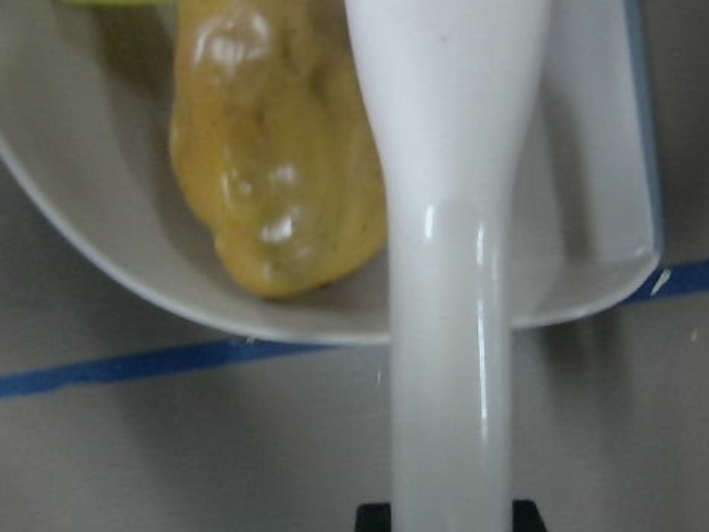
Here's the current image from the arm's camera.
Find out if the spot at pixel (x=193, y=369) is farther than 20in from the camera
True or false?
false
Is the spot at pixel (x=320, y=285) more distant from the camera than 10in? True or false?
false
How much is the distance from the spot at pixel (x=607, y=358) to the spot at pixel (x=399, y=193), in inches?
4.7in
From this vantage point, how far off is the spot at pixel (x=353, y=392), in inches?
9.8in
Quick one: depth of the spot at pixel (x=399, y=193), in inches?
5.4in
